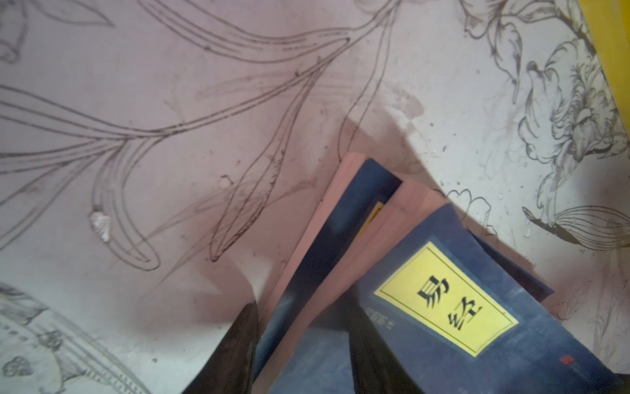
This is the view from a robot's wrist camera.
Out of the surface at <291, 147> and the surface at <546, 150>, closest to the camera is the surface at <291, 147>.
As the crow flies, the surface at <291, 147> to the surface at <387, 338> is 9.2 cm.
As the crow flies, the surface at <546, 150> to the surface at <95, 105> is 22.7 cm.
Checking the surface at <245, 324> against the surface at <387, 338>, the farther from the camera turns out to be the surface at <387, 338>.
